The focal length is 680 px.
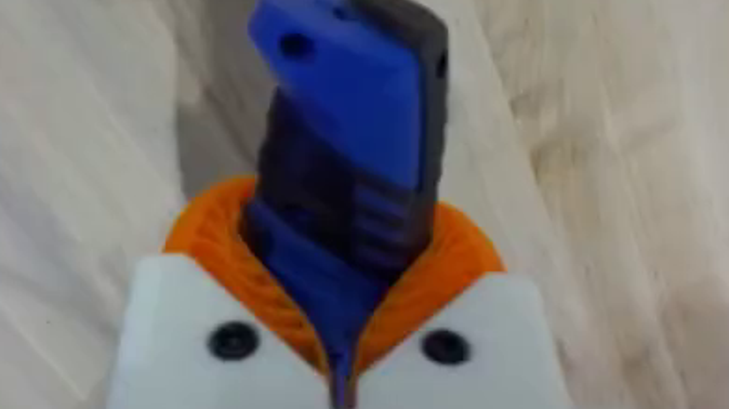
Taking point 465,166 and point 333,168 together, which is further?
point 465,166

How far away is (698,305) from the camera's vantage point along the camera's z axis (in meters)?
0.47

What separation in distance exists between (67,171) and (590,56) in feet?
0.89

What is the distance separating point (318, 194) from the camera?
6.47 inches

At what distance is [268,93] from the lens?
326 mm

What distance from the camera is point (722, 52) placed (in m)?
0.38

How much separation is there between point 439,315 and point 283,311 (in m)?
0.03

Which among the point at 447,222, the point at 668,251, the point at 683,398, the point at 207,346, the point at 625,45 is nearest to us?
the point at 207,346

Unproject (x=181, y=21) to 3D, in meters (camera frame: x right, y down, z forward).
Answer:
(-0.083, -0.083, 0.301)

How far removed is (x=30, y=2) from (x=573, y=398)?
41.0 centimetres

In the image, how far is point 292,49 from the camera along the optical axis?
0.502 feet

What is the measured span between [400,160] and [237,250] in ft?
0.15

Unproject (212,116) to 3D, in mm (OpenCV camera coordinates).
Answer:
(-74, -43, 324)

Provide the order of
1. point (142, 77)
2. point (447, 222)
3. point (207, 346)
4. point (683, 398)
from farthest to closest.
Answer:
point (683, 398) → point (142, 77) → point (447, 222) → point (207, 346)

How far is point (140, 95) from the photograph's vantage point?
31.1 cm

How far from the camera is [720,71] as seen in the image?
0.39 metres

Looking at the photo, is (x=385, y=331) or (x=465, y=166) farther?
(x=465, y=166)

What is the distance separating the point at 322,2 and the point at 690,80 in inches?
11.79

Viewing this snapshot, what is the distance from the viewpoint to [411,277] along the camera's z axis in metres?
0.17

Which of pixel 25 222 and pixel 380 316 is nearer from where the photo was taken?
pixel 380 316

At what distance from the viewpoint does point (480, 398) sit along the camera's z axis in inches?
5.11

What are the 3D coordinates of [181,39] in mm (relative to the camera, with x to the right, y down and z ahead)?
(-84, -76, 304)

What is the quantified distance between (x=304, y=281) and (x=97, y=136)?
7.45 inches
